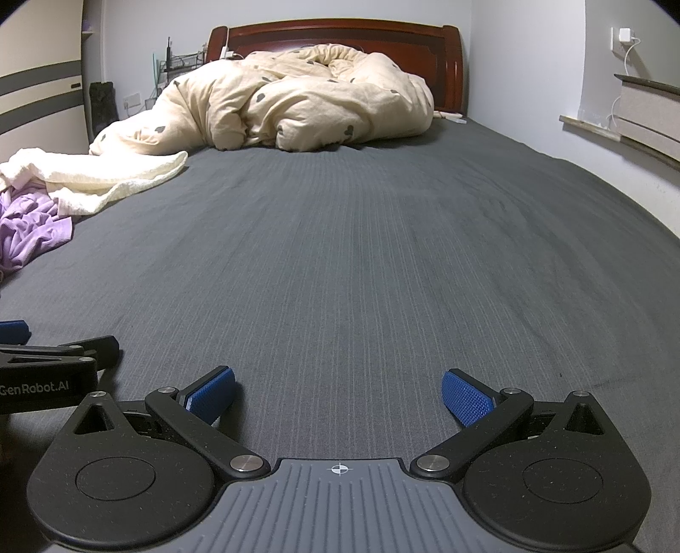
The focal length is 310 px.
the spot at 348,80 depth: 68.7 cm
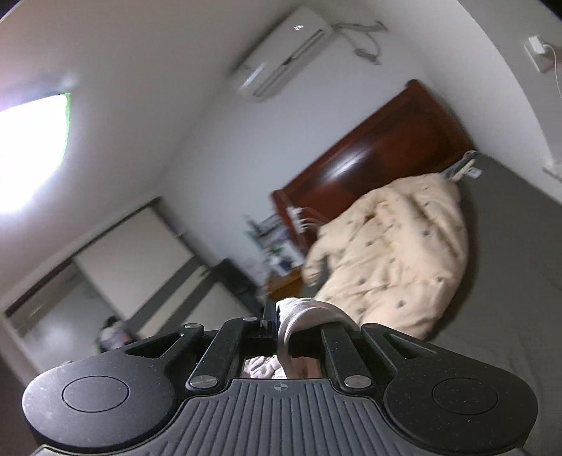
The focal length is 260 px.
the spot at 282,224 depth: 225.2 cm
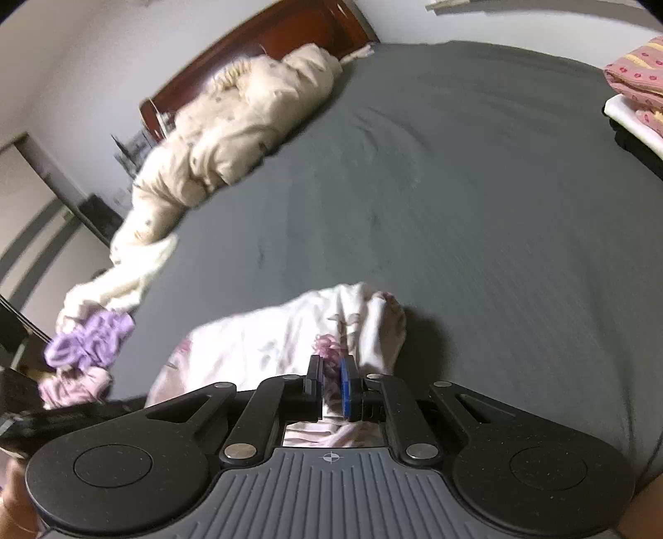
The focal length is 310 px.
the spot at 298,59 depth: 85.8 cm
